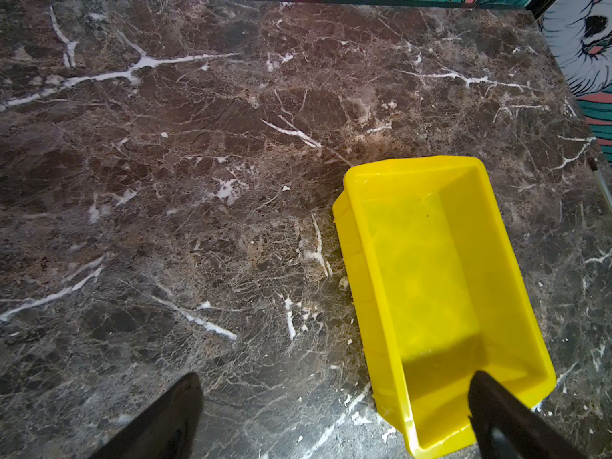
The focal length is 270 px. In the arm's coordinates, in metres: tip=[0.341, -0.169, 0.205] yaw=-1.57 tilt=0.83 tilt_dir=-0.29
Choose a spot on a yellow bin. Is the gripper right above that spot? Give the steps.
Yellow bin: at (446, 319)
Where the gripper would land: (274, 349)
Offset right in the picture ≈ 0.208 m
Offset up in the picture ≈ 0.027 m
Picture right, in the arm's axes = (cos(yaw), sin(yaw)) = (cos(-1.57), sin(-1.57)) = (0.001, -1.000)
Picture up, in the arm's axes = (-sin(yaw), cos(yaw)) = (1.000, 0.001)
Move = offset right * picture right + offset up * picture up = 0.208 * (0.001, -1.000) + 0.027 * (1.000, 0.001) = (0.027, -0.208) m
Goal = tip + move = (0.341, -0.169) + (0.027, -0.208) = (0.368, -0.377) m
Distance to move = sqrt(0.027^2 + (-0.208)^2) = 0.210 m
Lined up (within 0.02 m)? 0.210 >= 0.02, so no
